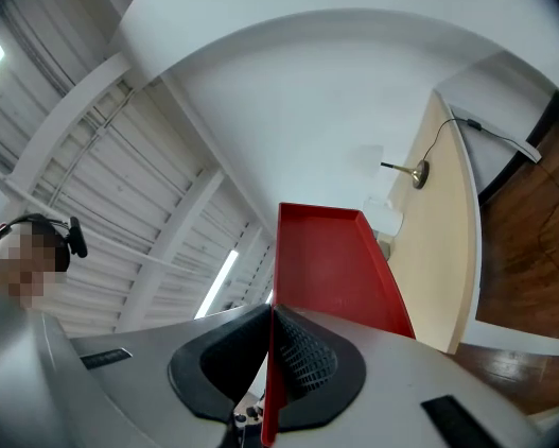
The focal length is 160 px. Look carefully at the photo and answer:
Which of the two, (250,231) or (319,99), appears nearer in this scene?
(319,99)

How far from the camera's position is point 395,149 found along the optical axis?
950 mm

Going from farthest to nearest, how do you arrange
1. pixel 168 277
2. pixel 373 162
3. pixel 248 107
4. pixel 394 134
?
pixel 168 277, pixel 248 107, pixel 394 134, pixel 373 162

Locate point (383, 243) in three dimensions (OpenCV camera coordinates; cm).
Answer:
(61.7, 11.5, 85.9)

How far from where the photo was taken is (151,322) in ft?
6.476

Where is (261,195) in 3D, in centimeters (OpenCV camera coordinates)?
(-30.3, -47.5, 266.6)

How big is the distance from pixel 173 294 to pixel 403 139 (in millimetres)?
3542

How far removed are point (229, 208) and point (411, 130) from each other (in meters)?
2.945

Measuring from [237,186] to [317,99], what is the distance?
5.835 ft

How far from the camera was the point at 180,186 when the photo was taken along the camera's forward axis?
1.993m

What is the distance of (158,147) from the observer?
5.024 feet

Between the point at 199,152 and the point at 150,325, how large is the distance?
9.514 ft

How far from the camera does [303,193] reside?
6.782 feet

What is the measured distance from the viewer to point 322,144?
124.6cm

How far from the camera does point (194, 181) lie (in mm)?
2153

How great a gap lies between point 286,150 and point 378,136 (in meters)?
0.827

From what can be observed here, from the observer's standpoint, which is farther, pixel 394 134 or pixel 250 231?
pixel 250 231

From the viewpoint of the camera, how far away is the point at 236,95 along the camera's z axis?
1.099m

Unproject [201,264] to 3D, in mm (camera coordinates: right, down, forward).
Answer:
(-1475, 771, 2778)

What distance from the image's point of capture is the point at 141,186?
150.5 centimetres

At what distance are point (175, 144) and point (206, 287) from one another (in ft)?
8.958

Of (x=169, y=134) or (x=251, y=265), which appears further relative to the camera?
(x=251, y=265)

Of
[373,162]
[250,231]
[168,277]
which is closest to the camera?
[373,162]
